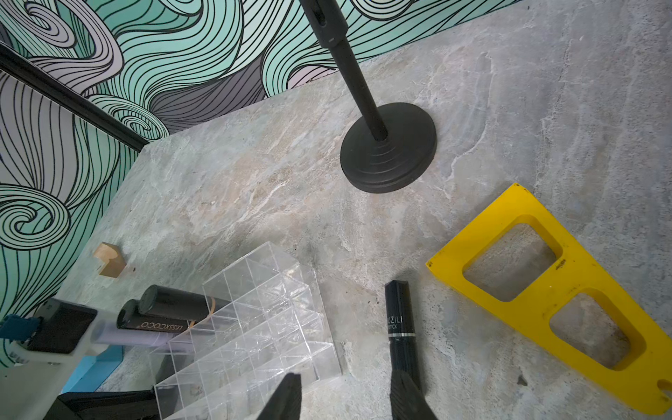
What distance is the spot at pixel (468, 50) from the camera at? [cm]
Roughly 24.2 centimeters from the viewpoint.
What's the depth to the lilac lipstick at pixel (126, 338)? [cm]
Roughly 22.3 centimeters from the viewpoint.
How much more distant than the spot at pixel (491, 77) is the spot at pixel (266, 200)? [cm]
Looks like 7.1 centimeters.
